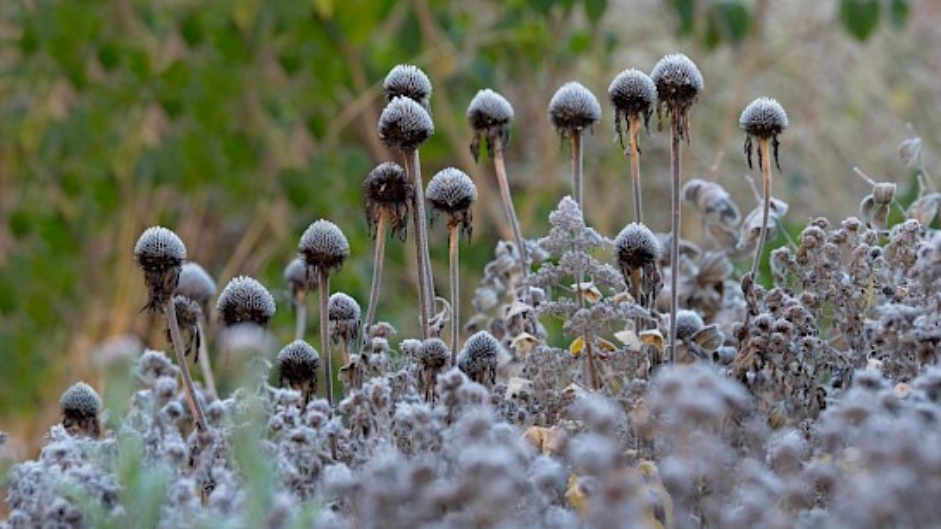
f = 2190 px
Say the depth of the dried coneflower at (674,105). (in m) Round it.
Approximately 1.3 m.
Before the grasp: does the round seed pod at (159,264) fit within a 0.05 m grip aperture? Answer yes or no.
Yes
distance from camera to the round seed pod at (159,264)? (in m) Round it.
1.3 m or so.
